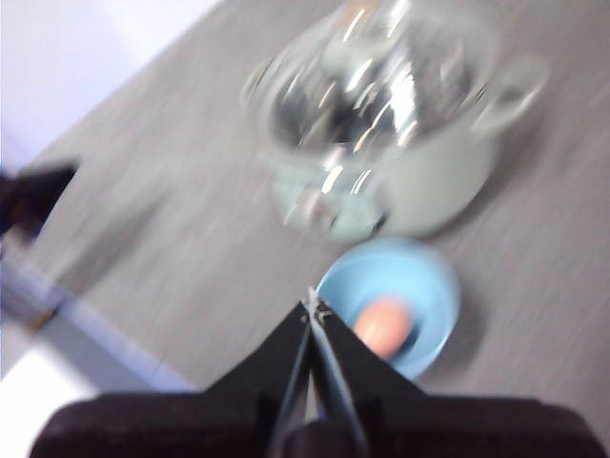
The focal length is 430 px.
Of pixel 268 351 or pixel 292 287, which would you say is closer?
pixel 268 351

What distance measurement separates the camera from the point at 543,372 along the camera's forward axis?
1.126 ft

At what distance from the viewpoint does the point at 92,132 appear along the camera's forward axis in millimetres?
809

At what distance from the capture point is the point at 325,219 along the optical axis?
404 mm

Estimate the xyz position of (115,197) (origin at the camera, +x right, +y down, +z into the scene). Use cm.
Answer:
(-29.9, -4.5, 65.6)

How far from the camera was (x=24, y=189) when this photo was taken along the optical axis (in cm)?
44.6

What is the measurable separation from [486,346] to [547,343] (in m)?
0.05

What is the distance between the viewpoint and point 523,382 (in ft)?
1.12

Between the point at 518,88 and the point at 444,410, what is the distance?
15.45 inches

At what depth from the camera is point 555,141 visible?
48.8cm

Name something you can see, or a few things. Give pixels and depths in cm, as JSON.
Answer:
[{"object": "plate", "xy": [431, 284], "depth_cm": 37.8}, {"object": "steamer", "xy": [396, 143], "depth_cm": 35.5}, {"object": "egg", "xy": [386, 325], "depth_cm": 36.4}]

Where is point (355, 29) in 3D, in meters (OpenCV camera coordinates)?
(0.038, -0.175, 0.381)

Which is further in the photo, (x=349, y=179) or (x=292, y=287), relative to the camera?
(x=292, y=287)

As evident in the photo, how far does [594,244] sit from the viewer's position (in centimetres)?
39.9

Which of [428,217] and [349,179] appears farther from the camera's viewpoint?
[428,217]

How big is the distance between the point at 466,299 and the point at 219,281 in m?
0.27

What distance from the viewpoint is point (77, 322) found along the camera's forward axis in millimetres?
519

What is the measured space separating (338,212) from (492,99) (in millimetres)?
166
